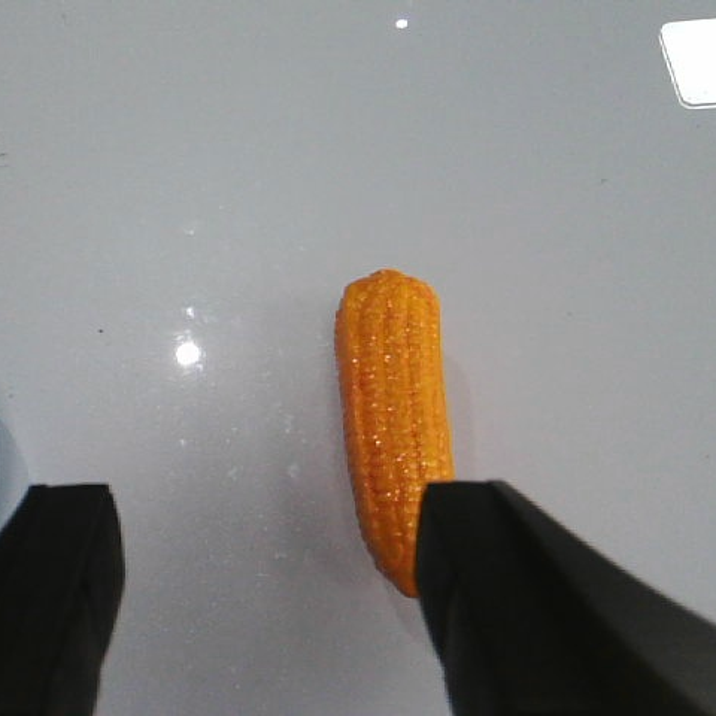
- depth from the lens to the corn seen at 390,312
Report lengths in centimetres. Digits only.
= 31.0
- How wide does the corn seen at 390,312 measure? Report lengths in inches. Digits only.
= 1.6
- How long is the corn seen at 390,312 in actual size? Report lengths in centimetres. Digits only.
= 13.5
